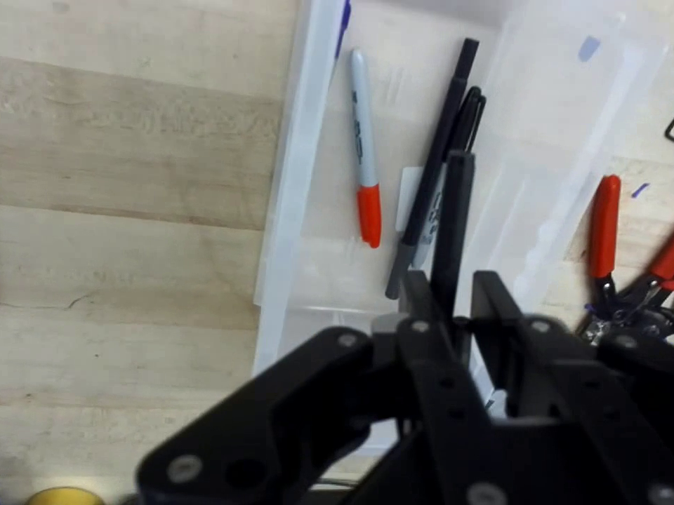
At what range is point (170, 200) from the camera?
347mm

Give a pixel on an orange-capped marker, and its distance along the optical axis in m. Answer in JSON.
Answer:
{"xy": [363, 132], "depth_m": 0.324}

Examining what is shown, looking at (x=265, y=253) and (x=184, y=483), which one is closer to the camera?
(x=184, y=483)

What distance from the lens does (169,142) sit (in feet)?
1.069

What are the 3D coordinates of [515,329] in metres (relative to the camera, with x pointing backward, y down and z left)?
(-0.132, 0.020, -0.046)

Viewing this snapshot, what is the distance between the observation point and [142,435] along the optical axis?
1.519 feet

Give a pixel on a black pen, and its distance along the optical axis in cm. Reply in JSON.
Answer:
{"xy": [456, 217], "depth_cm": 15.6}

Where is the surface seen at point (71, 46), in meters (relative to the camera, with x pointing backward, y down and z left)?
(-0.291, -0.114, 0.146)

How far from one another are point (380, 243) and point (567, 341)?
259mm

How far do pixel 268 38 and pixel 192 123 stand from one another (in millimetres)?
69

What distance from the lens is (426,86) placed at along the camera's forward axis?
322 millimetres

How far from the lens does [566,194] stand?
254 mm

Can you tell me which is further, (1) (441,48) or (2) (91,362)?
(2) (91,362)

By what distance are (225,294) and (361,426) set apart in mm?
285

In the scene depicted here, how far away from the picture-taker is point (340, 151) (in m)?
0.338

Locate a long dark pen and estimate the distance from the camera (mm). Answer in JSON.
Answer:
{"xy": [432, 169], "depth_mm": 343}

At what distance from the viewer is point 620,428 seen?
8.4 cm

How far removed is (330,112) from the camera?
1.061 feet

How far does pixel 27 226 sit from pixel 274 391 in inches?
12.25
